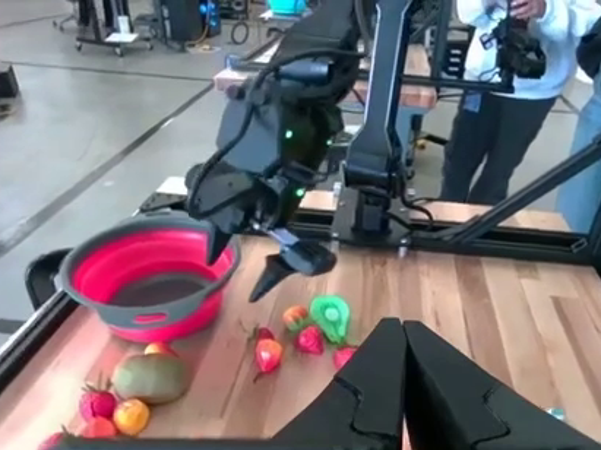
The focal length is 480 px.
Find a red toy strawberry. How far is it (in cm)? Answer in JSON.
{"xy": [312, 335], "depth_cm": 55.2}
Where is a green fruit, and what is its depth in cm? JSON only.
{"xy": [149, 374], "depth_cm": 46.2}
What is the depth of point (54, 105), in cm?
380.9
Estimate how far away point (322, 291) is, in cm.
65.8
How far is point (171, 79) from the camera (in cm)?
464.0
